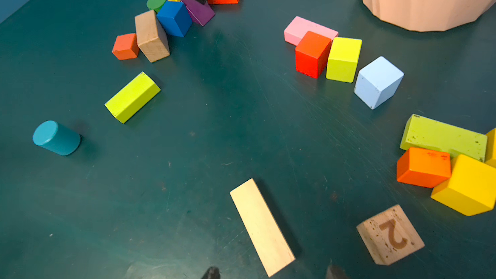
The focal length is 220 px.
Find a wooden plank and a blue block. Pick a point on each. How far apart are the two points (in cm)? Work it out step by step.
Wooden plank: pixel (269, 242), depth ≈ 18.7 cm
Blue block: pixel (380, 77), depth ≈ 21.9 cm
Offset across the image ≈ 17.6 cm
Depth offset = 21.9 - 18.7 = 3.2 cm
Total distance = √(offset across the image² + depth offset²) = √(17.6² + 3.2²) = 17.9 cm
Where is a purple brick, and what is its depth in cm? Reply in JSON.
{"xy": [200, 12], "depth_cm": 32.5}
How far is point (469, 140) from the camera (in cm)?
19.6
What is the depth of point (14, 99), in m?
0.330
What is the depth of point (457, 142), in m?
0.197
